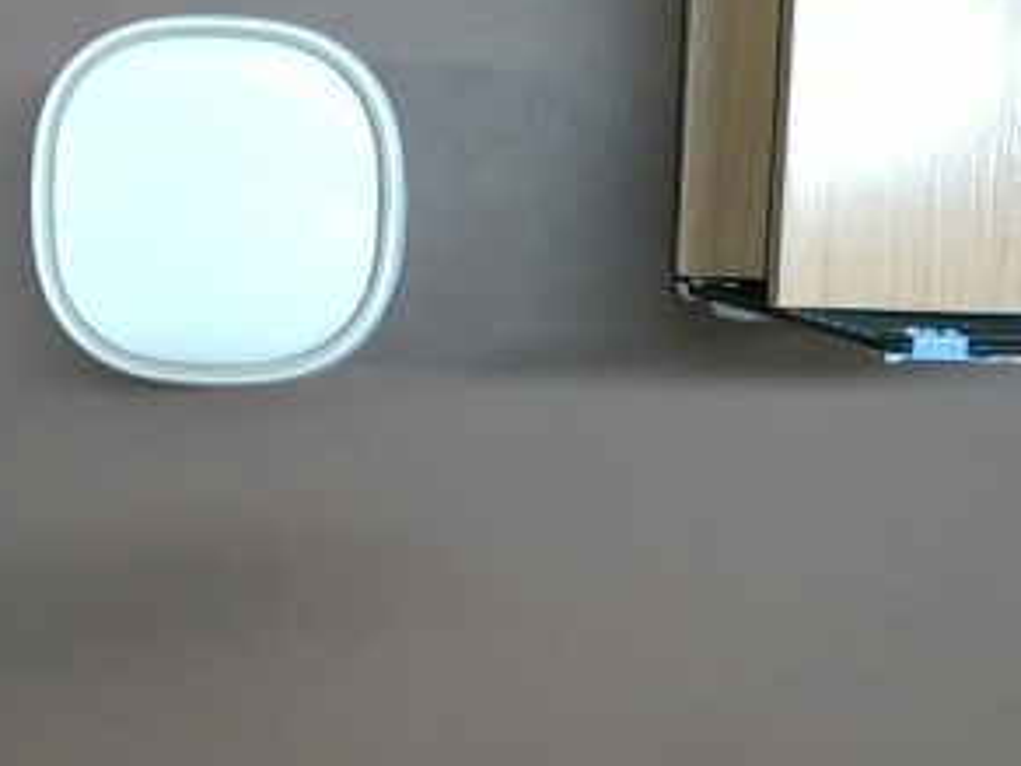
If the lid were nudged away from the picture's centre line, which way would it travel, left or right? left
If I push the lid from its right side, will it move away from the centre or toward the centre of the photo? away from the centre
